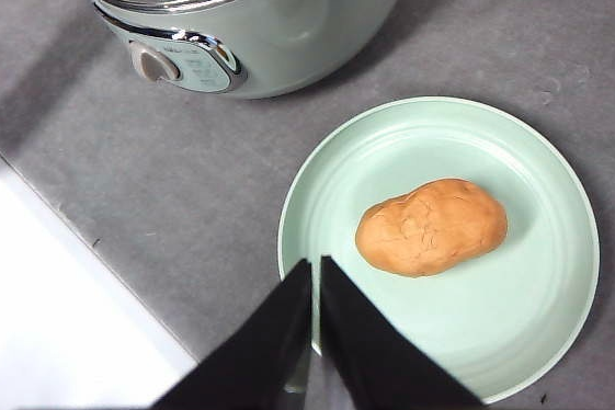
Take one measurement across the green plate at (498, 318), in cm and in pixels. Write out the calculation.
Actual span: about 19.7 cm
Edge pixels: (289, 192), (595, 287)
Apparent span = sqrt((595 - 289)^2 + (287 - 192)^2) = 320 px
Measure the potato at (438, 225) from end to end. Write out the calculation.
Actual span: about 8.7 cm
Edge pixels: (363, 256), (496, 202)
Apparent span = sqrt((496 - 363)^2 + (256 - 202)^2) = 144 px
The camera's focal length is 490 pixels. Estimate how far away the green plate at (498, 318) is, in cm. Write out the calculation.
Distance from the camera = focal length * actual span / apparent span = 490 * 19.7 / 320 = 30.2 cm
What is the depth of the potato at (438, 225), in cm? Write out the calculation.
Distance from the camera = focal length * actual span / apparent span = 490 * 8.7 / 144 = 29.6 cm
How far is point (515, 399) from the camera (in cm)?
29.6
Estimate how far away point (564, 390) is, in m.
0.291
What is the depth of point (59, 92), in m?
0.494
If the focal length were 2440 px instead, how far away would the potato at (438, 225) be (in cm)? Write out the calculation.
Distance from the camera = focal length * actual span / apparent span = 2440 * 8.7 / 144 = 147.4 cm
